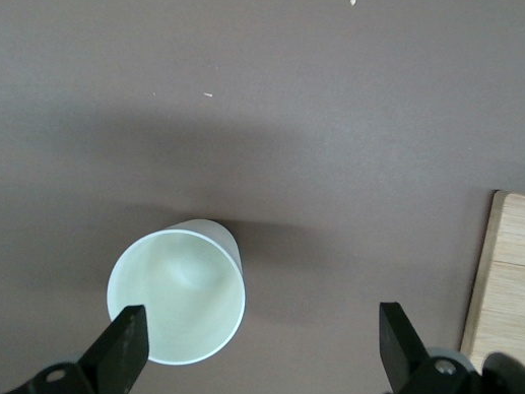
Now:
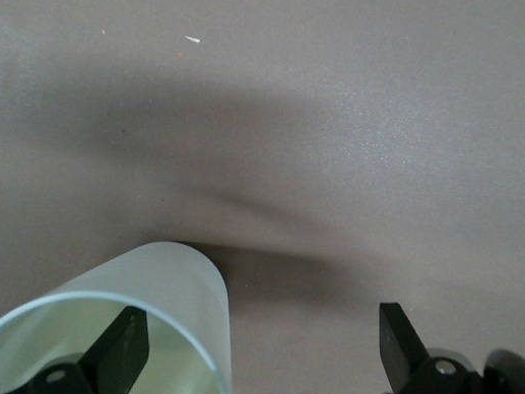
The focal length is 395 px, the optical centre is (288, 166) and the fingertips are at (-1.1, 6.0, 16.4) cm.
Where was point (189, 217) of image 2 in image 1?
[212, 204]
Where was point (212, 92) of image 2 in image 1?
[225, 127]
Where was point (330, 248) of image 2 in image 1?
[309, 220]
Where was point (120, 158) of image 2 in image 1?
[165, 169]
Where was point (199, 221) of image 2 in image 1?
[219, 206]
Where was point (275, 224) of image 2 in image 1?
[271, 207]
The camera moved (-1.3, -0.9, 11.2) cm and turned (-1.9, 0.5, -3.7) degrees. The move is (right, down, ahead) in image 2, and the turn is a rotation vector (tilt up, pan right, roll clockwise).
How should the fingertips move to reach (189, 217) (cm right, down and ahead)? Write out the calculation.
Same point in image 1: (212, 204)
Lens distortion: small
With the camera's turn undone = (212, 204) rotated by (1.9, -0.5, 3.7) degrees = (207, 186)
Shift in y = 186 - 217 = -31 px
Pixels from centre = 186 - 166 = 20 px
Depth = (focal length * move down - pixels from centre * move ahead) / shift = (395 * (-0.9) - 20 * 11.2) / (-31) = (-355.5 - 224) / (-31) = -579.5 / (-31) = 18.7 cm
Right of the camera = (x - centre x) * depth / focal length = (189 - 288) * 18.7 / 395 = -4.7 cm
Down from the camera = (y - centre y) * depth / focal length = (217 - 166) * 18.7 / 395 = 2.4 cm
Offset = (right, down, depth) - fingertips = (-4.7, 2.4, 18.7) - (-1.1, 6.0, 16.4) = (-3.6, -3.6, 2.3) cm
Between the fingers? no
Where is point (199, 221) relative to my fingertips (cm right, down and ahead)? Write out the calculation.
Same point in image 1: (219, 206)
Lens distortion: small
With the camera's turn undone = (219, 206) rotated by (1.9, -0.5, 3.7) degrees = (214, 188)
Shift in y = 188 - 221 = -33 px
Pixels from centre = 188 - 166 = 22 px
Depth = (focal length * move down - pixels from centre * move ahead) / shift = (395 * (-0.9) - 22 * 11.2) / (-33) = (-355.5 - 246.4) / (-33) = -601.9 / (-33) = 18.2 cm
Right of the camera = (x - centre x) * depth / focal length = (199 - 288) * 18.2 / 395 = -4.1 cm
Down from the camera = (y - centre y) * depth / focal length = (221 - 166) * 18.2 / 395 = 2.5 cm
Offset = (right, down, depth) - fingertips = (-4.1, 2.5, 18.2) - (-1.1, 6.0, 16.4) = (-3.0, -3.5, 1.8) cm
Between the fingers? no
